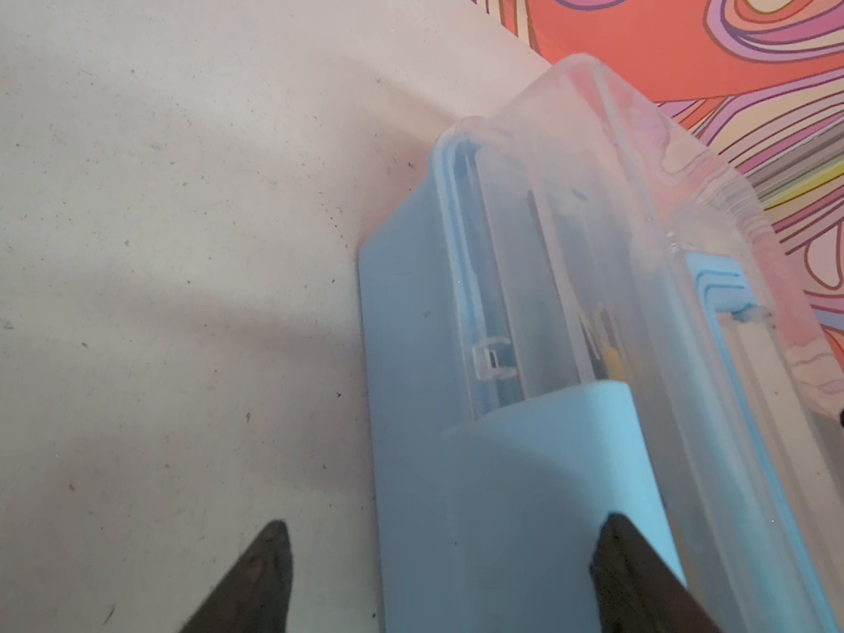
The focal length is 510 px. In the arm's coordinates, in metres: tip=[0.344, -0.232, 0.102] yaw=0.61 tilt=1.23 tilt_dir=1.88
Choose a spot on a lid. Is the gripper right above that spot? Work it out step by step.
Lid: at (686, 330)
Spot straight below the gripper: (237, 600)
Offset right in the image: about 0.050 m
Offset up in the image: about 0.047 m
Image right, in the arm's axes = (cos(yaw), sin(yaw)) = (cos(0.61), sin(0.61)) = (0.820, 0.573)
Image up, in the arm's axes = (-sin(yaw), cos(yaw)) = (-0.573, 0.820)
Move = offset right * image right + offset up * image up = 0.050 * (0.820, 0.573) + 0.047 * (-0.573, 0.820) = (0.014, 0.067) m
Goal = tip + move = (0.344, -0.232) + (0.014, 0.067) = (0.358, -0.165) m
Length of the move = sqrt(0.014^2 + 0.067^2) = 0.068 m
Lined up (within 0.02 m)? 0.068 >= 0.02, so no
